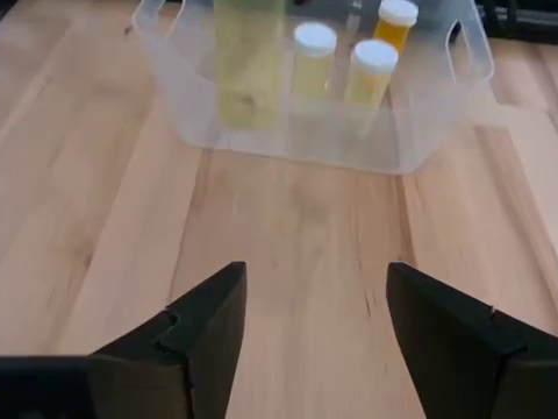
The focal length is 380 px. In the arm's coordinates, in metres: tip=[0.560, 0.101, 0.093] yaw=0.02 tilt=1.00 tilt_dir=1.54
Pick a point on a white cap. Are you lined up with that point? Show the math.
White cap: at (315, 38)
Spot straight below the gripper: (293, 365)
Gap right in the picture ≈ 0.009 m
Gap up in the picture ≈ 0.171 m
Picture right, in the arm's axes = (cos(yaw), sin(yaw)) = (cos(0.02), sin(0.02)) = (1.000, 0.020)
Picture up, in the arm's axes = (-sin(yaw), cos(yaw)) = (-0.020, 1.000)
Move = gap right × picture right + gap up × picture up = 0.009 × (1.000, 0.020) + 0.171 × (-0.020, 1.000) = (0.006, 0.171) m
Goal = tip + move = (0.560, 0.101) + (0.006, 0.171) = (0.566, 0.272) m
Length of the move = √(0.006² + 0.171²) = 0.171 m
Lined up (within 0.02 m)? 0.171 ≥ 0.02, so no
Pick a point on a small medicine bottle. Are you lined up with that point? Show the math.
Small medicine bottle: at (374, 56)
Spot straight below the gripper: (293, 365)
Gap right in the picture ≈ 0.044 m
Gap up in the picture ≈ 0.157 m
Picture right, in the arm's axes = (cos(yaw), sin(yaw)) = (cos(0.02), sin(0.02)) = (1.000, 0.020)
Picture up, in the arm's axes = (-sin(yaw), cos(yaw)) = (-0.020, 1.000)
Move = gap right × picture right + gap up × picture up = 0.044 × (1.000, 0.020) + 0.157 × (-0.020, 1.000) = (0.041, 0.158) m
Goal = tip + move = (0.560, 0.101) + (0.041, 0.158) = (0.601, 0.259) m
Length of the move = √(0.041² + 0.158²) = 0.163 m
Lined up (within 0.02 m)? 0.163 ≥ 0.02, so no
